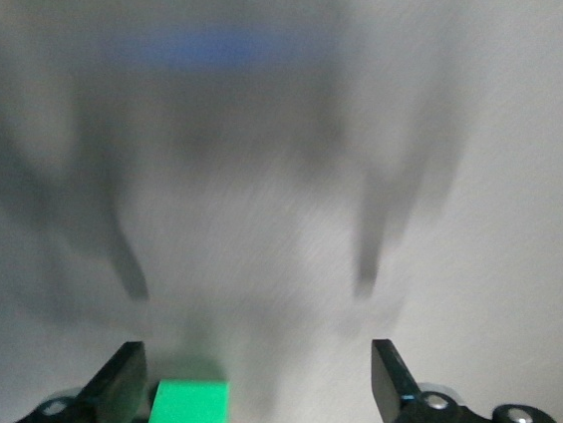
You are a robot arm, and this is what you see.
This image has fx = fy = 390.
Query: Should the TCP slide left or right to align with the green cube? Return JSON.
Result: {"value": "left"}
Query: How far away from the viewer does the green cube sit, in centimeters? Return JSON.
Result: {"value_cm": 17.4}
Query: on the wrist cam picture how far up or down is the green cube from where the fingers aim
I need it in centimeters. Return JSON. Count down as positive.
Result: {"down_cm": 2.7}
